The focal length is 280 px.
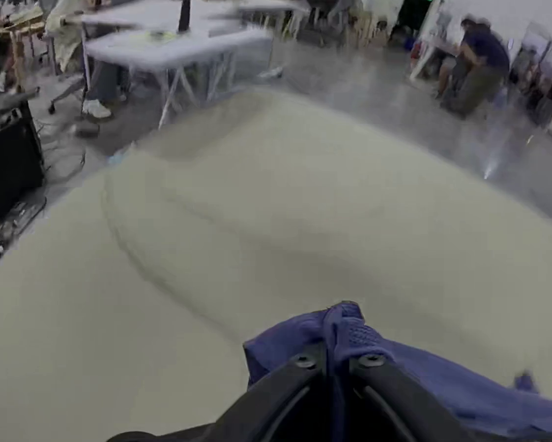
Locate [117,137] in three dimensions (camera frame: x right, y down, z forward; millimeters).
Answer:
(-1033, -517, 1590)

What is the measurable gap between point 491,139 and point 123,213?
3.805m

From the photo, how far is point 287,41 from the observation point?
3.834 m

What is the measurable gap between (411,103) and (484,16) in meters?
4.040

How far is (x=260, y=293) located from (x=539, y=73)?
24.142ft

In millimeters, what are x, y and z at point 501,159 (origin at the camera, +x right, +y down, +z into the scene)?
(2427, -696, 2313)

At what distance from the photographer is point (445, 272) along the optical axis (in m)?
0.574

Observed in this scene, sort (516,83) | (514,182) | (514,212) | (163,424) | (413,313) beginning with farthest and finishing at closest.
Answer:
(516,83) > (514,182) > (514,212) > (413,313) > (163,424)

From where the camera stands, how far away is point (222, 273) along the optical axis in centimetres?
52.0

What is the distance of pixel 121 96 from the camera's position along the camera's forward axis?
1.837m

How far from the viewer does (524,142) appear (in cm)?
304.0

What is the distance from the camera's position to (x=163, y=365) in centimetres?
39.4

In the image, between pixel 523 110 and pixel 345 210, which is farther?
pixel 523 110

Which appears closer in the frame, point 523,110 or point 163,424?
point 163,424

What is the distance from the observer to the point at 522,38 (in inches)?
134.08

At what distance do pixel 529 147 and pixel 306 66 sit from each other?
3.564 meters

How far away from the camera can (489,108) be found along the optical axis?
3.754 metres

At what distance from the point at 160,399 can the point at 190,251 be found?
28.0 cm

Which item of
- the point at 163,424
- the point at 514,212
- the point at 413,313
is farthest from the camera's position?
the point at 514,212

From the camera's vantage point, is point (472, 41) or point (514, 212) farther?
point (472, 41)

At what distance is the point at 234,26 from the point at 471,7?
6.095 metres

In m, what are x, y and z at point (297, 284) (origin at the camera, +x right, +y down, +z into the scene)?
(0.038, 0.120, 0.523)

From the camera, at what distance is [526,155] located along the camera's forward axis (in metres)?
2.682
